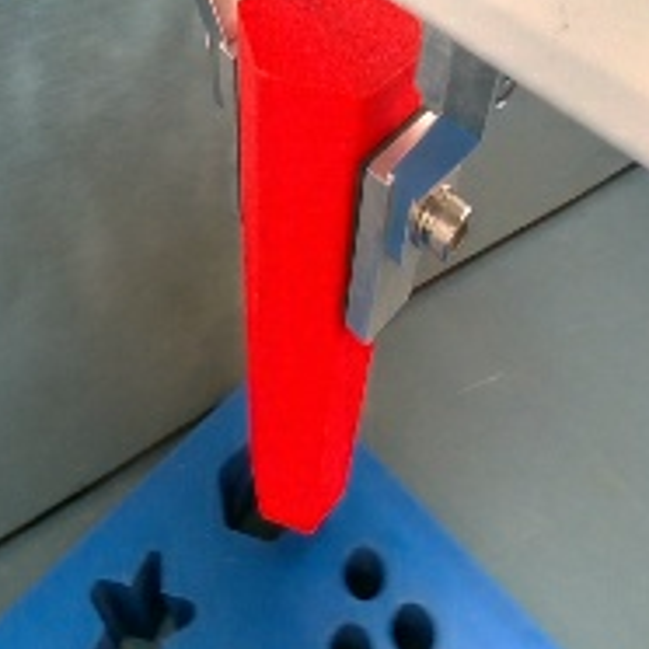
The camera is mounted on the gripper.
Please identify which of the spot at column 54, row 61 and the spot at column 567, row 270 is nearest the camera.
spot at column 54, row 61
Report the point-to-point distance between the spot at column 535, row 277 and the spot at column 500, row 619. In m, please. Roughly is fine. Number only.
0.23
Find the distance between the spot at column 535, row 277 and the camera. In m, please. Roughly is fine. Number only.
0.41
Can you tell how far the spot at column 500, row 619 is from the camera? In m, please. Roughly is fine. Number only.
0.22
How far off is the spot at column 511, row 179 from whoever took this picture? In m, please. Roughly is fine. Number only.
0.42
